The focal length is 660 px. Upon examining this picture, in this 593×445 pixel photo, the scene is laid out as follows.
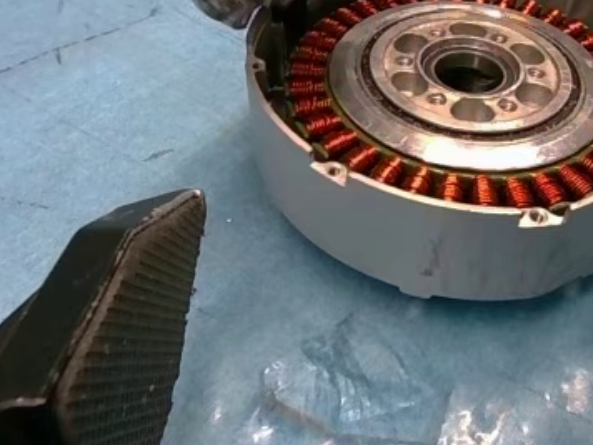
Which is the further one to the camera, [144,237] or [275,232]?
[275,232]

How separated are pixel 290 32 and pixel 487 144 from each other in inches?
2.04

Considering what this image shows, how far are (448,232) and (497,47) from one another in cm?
5.6

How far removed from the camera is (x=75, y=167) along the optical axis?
151 millimetres

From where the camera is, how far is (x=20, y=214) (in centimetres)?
14.2

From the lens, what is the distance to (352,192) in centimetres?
10.8

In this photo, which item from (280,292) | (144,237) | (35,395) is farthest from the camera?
(280,292)

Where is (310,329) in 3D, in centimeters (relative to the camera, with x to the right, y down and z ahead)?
(0.3, 1.9, 12.2)

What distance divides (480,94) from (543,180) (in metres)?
0.033

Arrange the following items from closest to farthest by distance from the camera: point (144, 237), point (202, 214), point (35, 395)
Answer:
point (35, 395) → point (144, 237) → point (202, 214)

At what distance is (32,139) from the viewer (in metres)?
0.158

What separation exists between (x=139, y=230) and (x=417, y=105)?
2.54 inches

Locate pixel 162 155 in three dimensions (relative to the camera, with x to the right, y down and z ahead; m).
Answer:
(-0.030, -0.015, 0.153)

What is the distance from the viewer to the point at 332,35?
5.67 inches

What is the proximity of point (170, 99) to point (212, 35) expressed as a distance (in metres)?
0.031

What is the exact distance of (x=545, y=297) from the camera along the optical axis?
0.125m

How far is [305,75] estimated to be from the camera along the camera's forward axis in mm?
134

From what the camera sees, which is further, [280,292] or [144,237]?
[280,292]

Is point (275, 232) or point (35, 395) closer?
point (35, 395)

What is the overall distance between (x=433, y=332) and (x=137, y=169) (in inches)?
2.95

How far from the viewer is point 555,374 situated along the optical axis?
4.51 inches

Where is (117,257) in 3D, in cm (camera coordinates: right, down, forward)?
(-2.0, 0.4, 7.7)

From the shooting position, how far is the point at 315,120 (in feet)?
0.411
